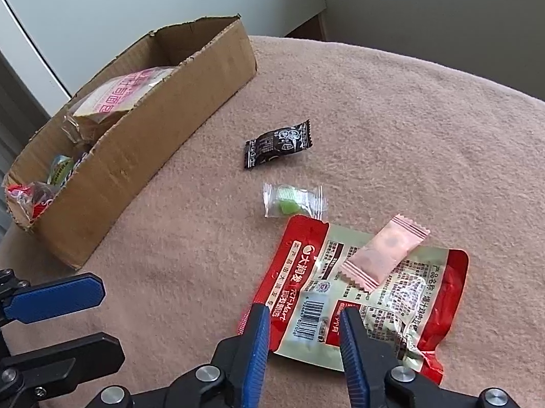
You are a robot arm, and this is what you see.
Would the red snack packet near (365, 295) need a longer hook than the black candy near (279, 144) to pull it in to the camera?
No.
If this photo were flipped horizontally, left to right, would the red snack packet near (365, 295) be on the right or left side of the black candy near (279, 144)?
Left.
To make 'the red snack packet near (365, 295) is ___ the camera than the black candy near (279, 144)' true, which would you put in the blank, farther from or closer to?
Closer to.
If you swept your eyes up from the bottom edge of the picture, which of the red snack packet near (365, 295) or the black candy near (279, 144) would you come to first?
The red snack packet.
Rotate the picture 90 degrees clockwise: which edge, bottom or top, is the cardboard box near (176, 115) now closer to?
Top.
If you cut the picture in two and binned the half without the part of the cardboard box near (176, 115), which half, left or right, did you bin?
Right.
